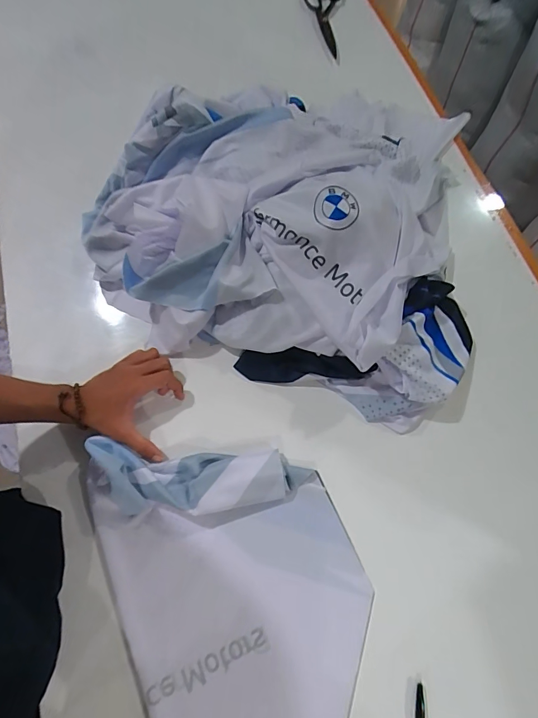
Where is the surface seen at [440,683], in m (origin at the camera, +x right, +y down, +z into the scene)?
(0.185, 0.350, 0.421)

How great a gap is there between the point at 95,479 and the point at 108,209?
1.299 ft

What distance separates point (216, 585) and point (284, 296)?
0.36 metres

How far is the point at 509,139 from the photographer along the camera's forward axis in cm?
102.5

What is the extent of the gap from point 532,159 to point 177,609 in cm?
130.0

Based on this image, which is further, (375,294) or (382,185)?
(382,185)

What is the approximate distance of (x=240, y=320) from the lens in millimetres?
527

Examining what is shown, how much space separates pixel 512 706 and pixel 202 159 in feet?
2.56

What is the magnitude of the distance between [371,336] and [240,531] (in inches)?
11.26

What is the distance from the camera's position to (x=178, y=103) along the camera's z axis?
1.987 feet

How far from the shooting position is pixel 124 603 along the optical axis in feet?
1.50

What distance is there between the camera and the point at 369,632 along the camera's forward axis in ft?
1.44

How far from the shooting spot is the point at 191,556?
474 millimetres

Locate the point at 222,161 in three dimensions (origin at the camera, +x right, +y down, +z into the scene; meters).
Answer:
(-0.071, -0.301, 0.595)

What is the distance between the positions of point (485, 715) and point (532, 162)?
47.76 inches

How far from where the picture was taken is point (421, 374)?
0.48 meters

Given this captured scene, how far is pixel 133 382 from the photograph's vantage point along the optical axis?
1.648ft

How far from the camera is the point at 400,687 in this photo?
42.0cm

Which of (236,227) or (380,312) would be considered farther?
(236,227)

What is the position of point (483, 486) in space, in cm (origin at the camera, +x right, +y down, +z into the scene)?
(27.3, 16.2, 49.8)
